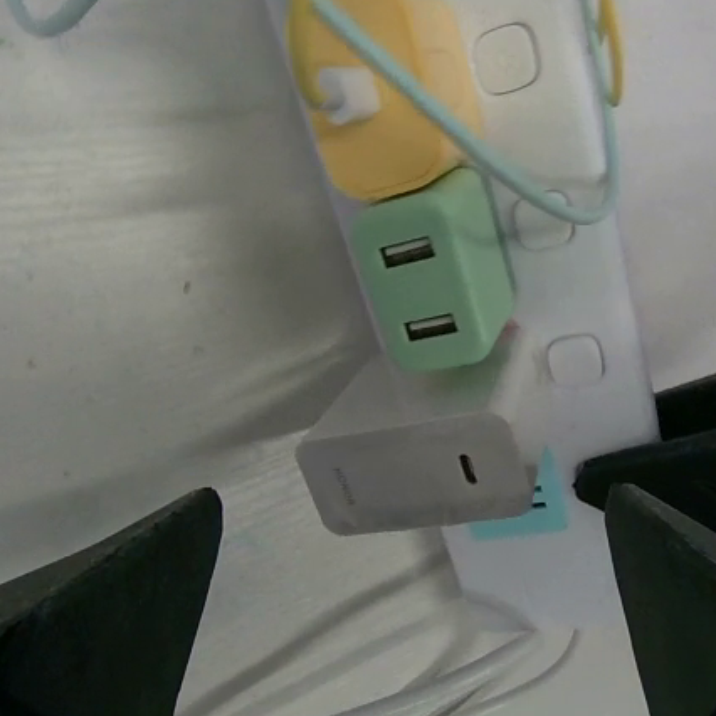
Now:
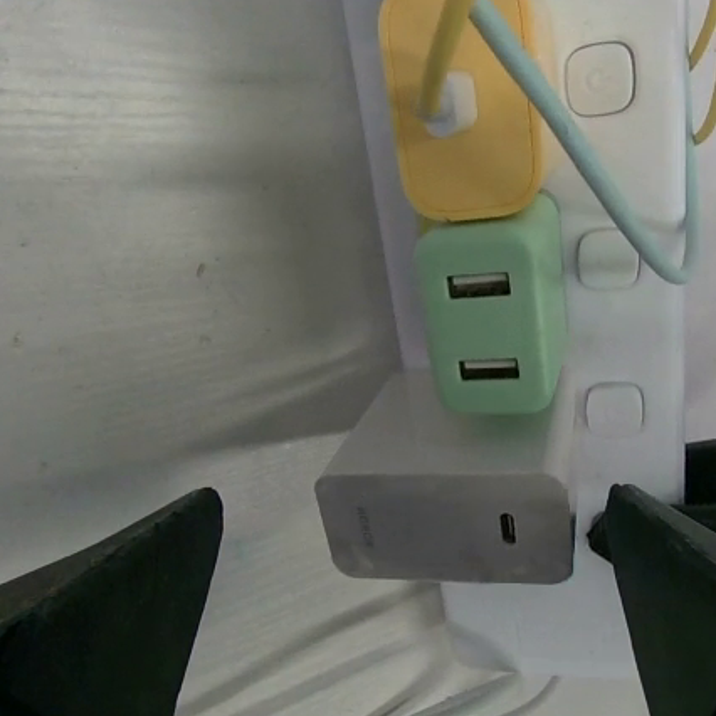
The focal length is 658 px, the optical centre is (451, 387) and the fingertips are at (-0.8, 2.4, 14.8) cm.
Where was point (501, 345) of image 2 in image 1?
[436, 303]
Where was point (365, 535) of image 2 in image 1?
[346, 494]
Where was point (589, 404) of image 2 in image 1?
[550, 359]
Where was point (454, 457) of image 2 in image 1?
[413, 412]
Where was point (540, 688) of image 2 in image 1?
[564, 646]
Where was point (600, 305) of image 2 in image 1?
[544, 264]
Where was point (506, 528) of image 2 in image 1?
[467, 469]
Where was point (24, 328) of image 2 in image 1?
[37, 352]
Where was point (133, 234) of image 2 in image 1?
[124, 260]
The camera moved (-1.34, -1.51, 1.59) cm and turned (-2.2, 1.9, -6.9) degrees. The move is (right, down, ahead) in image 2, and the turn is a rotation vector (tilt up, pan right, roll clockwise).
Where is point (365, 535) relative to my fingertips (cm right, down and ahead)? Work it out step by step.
Match in image 1: (346, 494)
Lens distortion: small
With the camera's turn undone = (346, 494) rotated by (2.2, -1.9, 6.9) degrees = (314, 454)
Parallax in y = 454 - 535 = -81 px
Pixels from centre = 454 - 387 = 67 px
Depth = (focal length * move down - pixels from centre * move ahead) / parallax = (658 * (-1.51) - 67 * 1.59) / (-81) = (-993.58 - 106.53) / (-81) = -1100.11 / (-81) = 13.6 cm
Right of the camera = (x - centre x) * depth / focal length = (365 - 451) * 13.6 / 658 = -1.8 cm
Down from the camera = (y - centre y) * depth / focal length = (535 - 387) * 13.6 / 658 = 3.1 cm
From the fingertips = (right, down, depth) - fingertips = (-1.8, 3.1, 13.6) - (-0.8, 2.4, 14.8) = (-1.0, 0.7, -1.2) cm
Between the fingers? yes
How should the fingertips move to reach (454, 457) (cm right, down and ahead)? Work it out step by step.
Match in image 1: (413, 412)
Lens distortion: small
With the camera's turn undone = (413, 412) rotated by (2.2, -1.9, 6.9) degrees = (390, 381)
Parallax in y = 381 - 457 = -76 px
Pixels from centre = 381 - 387 = -6 px
Depth = (focal length * move down - pixels from centre * move ahead) / parallax = (658 * (-1.51) - (-6) * 1.59) / (-76) = (-993.58 - (-9.54)) / (-76) = -984.04 / (-76) = 12.9 cm
Right of the camera = (x - centre x) * depth / focal length = (454 - 451) * 12.9 / 658 = 0.1 cm
Down from the camera = (y - centre y) * depth / focal length = (457 - 387) * 12.9 / 658 = 1.4 cm
From the fingertips = (right, down, depth) - fingertips = (0.1, 1.4, 12.9) - (-0.8, 2.4, 14.8) = (0.9, -1.0, -1.9) cm
Between the fingers? no
